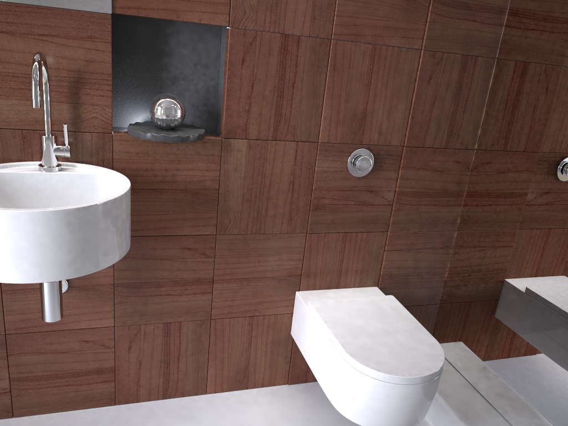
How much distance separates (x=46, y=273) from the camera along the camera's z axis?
1065 millimetres

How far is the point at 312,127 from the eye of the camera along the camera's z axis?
158 centimetres

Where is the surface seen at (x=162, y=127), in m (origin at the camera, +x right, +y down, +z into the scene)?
(-0.35, -0.24, 1.40)

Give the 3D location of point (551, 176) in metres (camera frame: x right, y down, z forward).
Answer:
(0.80, -0.11, 1.47)

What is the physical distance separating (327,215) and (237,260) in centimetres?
35

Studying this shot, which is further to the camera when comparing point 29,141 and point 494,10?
point 494,10

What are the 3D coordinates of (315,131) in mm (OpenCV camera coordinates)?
(101, -262, 1584)

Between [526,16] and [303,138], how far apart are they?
805 mm

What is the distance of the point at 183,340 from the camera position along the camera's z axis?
1.70 meters

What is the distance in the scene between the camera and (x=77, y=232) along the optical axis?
1075mm

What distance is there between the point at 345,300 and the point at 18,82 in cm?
118

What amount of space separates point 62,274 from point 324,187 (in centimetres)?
88

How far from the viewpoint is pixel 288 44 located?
1.46m

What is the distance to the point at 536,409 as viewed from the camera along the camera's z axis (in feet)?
5.02

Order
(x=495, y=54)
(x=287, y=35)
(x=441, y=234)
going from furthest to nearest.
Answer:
(x=441, y=234) > (x=495, y=54) > (x=287, y=35)

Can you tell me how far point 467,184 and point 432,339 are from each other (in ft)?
2.06

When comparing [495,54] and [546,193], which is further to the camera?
[495,54]

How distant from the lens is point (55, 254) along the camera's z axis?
41.8 inches

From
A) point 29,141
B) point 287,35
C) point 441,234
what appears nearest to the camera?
point 29,141

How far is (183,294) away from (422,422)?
3.22 feet

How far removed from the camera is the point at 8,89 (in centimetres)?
129

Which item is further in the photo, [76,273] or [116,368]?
[116,368]

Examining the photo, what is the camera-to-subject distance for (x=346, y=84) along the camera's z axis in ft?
5.11
